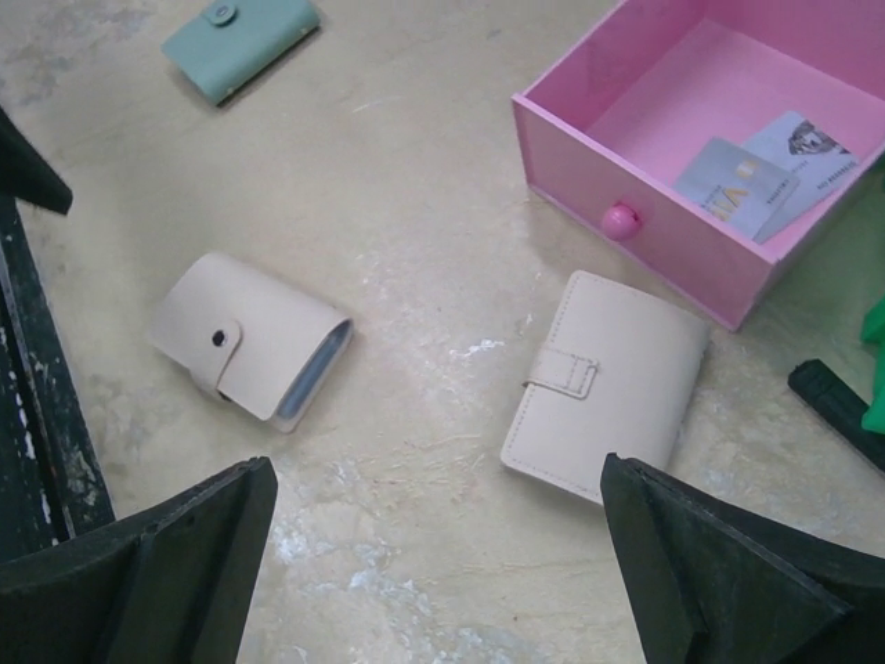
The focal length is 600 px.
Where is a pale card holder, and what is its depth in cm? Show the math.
Pixel: (617, 363)
Opposite edges: (570, 491), (646, 295)
Size in the image = sqrt((646 - 570)^2 + (491 - 295)^2) = 210 px
True size: about 10.3 cm
Depth = focal length * true size / size in the image = 600 * 10.3 / 210 = 29.4 cm
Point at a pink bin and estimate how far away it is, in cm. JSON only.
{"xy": [686, 72], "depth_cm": 37.2}
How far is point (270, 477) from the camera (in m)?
0.15
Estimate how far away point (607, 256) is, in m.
0.34
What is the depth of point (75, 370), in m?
0.40
